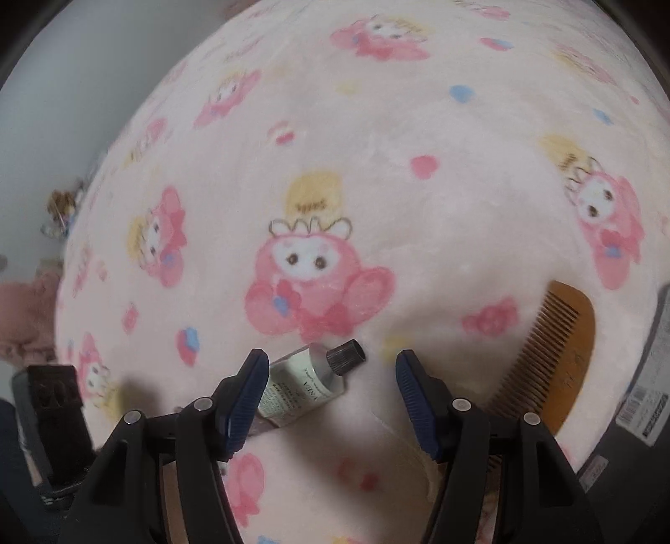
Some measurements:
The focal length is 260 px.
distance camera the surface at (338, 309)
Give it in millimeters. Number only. 129
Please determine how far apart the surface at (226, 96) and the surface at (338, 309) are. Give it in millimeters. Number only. 235
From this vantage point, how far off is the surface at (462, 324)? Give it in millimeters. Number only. 108
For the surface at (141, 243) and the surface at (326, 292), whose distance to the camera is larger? surface at (141, 243)
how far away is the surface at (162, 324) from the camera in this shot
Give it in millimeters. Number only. 175
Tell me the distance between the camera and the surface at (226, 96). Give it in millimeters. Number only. 190
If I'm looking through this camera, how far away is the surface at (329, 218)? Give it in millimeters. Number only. 137
